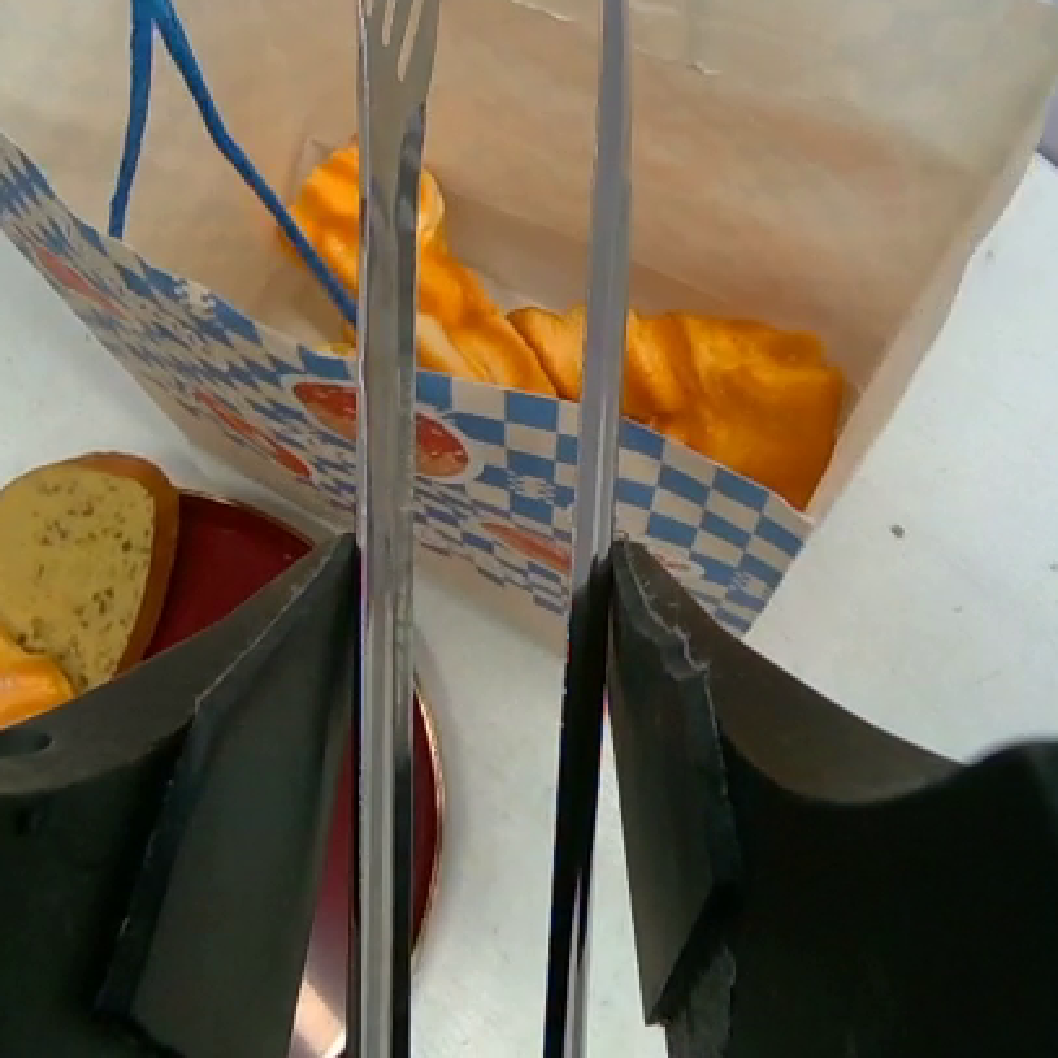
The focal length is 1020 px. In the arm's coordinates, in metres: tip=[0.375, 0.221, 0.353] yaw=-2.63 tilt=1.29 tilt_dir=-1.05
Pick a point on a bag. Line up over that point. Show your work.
Bag: pixel (840, 107)
Going straight down, the gripper lands at: (543, 780)
Error right in the picture ≈ 0.094 m
Error up in the picture ≈ 0.168 m
Picture right, in the arm's axes = (cos(yaw), sin(yaw)) = (cos(-2.63), sin(-2.63)) = (-0.872, -0.490)
Picture up, in the arm's axes = (-sin(yaw), cos(yaw)) = (0.490, -0.872)
Move = error right × picture right + error up × picture up = 0.094 × (-0.872, -0.490) + 0.168 × (0.490, -0.872) = (0.000, -0.193) m
Goal = tip + move = (0.375, 0.221) + (0.000, -0.193) = (0.375, 0.028) m
Distance to move = √(0.000² + (-0.193)²) = 0.193 m
Already lined up (within 0.02 m)? 0.193 ≥ 0.02, so no
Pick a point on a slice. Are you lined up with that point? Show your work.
Slice: pixel (76, 544)
Going straight down, the gripper lands at: (543, 780)
Error right in the picture ≈ -0.208 m
Error up in the picture ≈ 0.096 m
Picture right, in the arm's axes = (cos(yaw), sin(yaw)) = (cos(-2.63), sin(-2.63)) = (-0.872, -0.490)
Picture up, in the arm's axes = (-sin(yaw), cos(yaw)) = (0.490, -0.872)
Move = error right × picture right + error up × picture up = -0.208 × (-0.872, -0.490) + 0.096 × (0.490, -0.872) = (0.228, 0.018) m
Goal = tip + move = (0.375, 0.221) + (0.228, 0.018) = (0.603, 0.239) m
Distance to move = √(0.228² + 0.018²) = 0.229 m
Lined up (within 0.02 m)? 0.229 ≥ 0.02, so no
